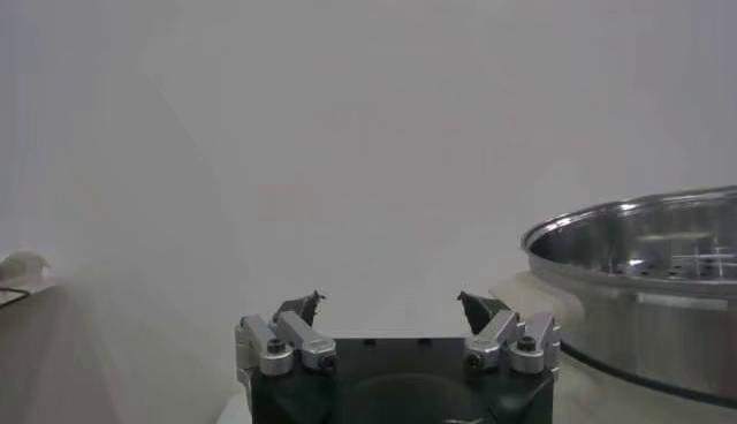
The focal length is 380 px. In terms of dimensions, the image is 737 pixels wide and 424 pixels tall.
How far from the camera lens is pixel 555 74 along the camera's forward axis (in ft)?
1.963

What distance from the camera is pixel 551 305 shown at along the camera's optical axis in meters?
0.288

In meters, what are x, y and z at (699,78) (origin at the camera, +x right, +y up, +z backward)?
(0.538, 0.220, -0.613)

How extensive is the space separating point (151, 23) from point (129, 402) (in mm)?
626

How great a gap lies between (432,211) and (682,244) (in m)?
0.323

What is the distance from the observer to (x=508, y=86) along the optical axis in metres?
0.597

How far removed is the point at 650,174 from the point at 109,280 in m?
0.913

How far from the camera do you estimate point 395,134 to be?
59.6cm

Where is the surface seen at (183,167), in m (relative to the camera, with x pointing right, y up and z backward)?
(-0.288, 0.071, -0.581)

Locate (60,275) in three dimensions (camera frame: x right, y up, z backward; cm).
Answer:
(-49.9, -10.0, -60.3)

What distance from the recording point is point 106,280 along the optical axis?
23.94 inches

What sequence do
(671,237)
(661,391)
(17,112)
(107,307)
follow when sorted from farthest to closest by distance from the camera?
(107,307), (17,112), (671,237), (661,391)

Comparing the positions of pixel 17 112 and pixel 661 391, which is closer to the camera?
pixel 661 391

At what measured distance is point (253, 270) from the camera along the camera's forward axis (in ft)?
2.035

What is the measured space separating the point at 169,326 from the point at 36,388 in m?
0.259

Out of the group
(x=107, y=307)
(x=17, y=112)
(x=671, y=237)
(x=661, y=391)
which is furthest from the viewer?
(x=107, y=307)

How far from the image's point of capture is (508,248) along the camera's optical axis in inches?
25.27

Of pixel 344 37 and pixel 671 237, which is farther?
pixel 344 37

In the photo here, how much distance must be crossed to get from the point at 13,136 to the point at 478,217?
72.1 cm

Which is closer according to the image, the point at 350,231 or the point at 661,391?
the point at 661,391

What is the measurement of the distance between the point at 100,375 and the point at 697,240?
88.1 cm

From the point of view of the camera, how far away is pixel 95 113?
0.558 m

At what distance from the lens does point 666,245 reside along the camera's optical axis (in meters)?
0.401
